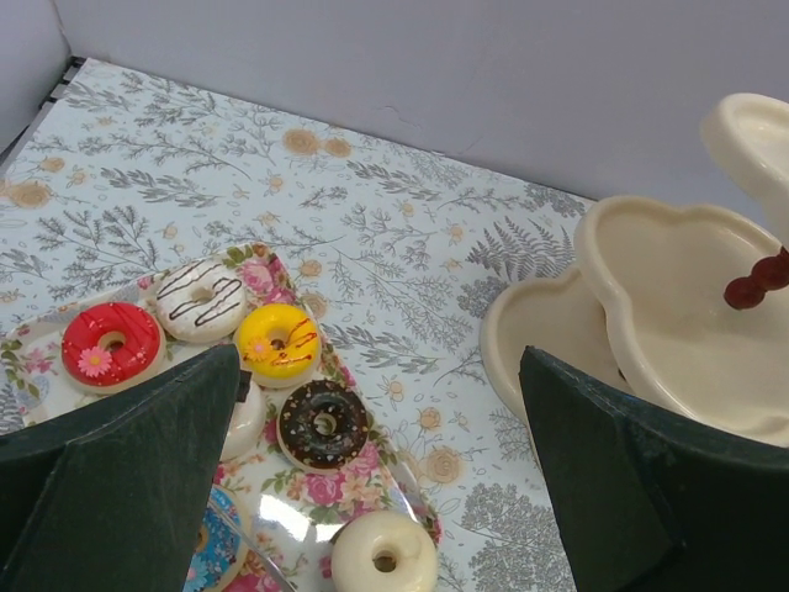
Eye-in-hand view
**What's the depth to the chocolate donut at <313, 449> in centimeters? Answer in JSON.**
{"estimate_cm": 33.9}

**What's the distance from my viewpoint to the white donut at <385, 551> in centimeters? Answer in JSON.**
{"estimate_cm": 31.8}

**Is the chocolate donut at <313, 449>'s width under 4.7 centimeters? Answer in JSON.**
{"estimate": false}

